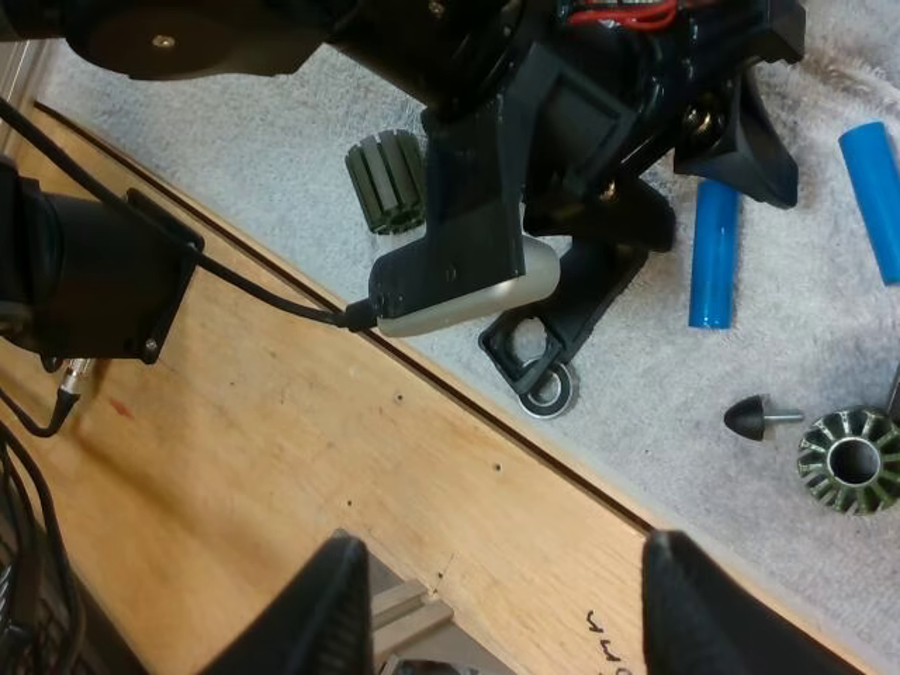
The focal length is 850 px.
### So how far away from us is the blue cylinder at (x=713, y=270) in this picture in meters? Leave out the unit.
0.375

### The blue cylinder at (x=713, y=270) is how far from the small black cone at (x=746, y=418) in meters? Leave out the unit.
0.065

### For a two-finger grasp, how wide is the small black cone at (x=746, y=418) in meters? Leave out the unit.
0.016

